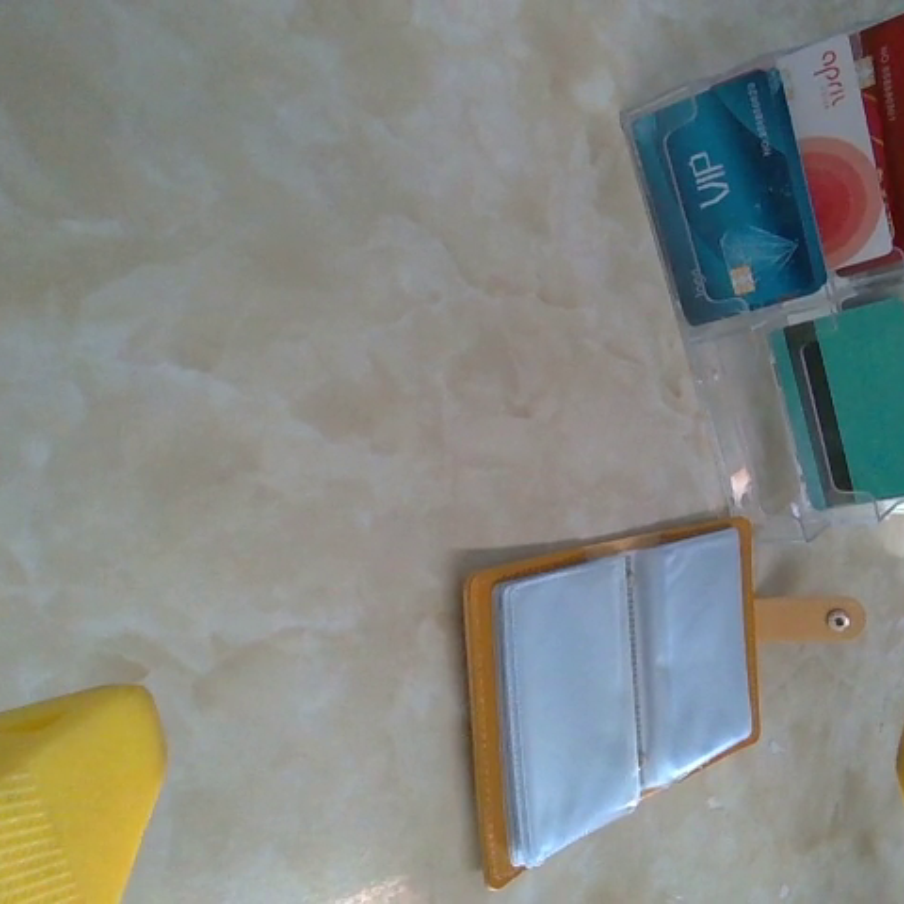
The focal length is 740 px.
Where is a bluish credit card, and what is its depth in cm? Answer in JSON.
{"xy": [735, 226], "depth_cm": 29.8}
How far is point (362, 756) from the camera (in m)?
0.218
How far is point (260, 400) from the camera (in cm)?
20.3
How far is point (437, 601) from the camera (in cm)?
23.8
